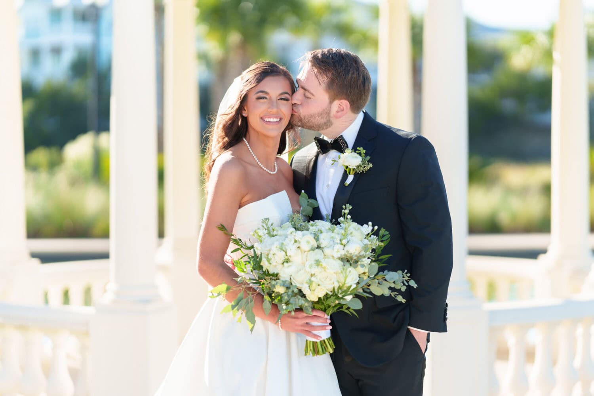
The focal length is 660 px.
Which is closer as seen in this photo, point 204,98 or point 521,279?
point 521,279

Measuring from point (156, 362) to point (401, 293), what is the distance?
4.15 metres

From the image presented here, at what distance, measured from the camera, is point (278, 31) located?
153 feet

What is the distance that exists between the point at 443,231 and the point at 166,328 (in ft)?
15.1

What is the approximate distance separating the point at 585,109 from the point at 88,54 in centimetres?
4517

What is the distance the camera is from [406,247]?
5688 millimetres

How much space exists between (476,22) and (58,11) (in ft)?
115

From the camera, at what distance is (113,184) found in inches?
342

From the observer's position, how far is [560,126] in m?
12.3

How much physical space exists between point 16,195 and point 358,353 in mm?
8361

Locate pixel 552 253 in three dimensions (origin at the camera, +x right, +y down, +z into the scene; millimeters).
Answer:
(4966, 1075, 12812)

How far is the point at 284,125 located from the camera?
5.86 meters

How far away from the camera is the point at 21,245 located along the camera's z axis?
38.7 ft

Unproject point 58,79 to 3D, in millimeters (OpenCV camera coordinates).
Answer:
(-17761, -8844, 48938)

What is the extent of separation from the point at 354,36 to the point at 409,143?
4227 cm

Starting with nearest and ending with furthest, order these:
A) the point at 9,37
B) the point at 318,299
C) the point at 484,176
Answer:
1. the point at 318,299
2. the point at 9,37
3. the point at 484,176

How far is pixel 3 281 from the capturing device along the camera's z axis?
1141 cm

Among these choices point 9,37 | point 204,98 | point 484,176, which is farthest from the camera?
point 204,98

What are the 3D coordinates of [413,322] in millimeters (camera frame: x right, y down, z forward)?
(979, 1045, 5527)

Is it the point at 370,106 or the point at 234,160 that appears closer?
the point at 234,160

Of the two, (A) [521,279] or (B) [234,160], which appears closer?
(B) [234,160]

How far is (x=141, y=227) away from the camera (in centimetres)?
868

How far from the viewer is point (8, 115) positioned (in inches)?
452
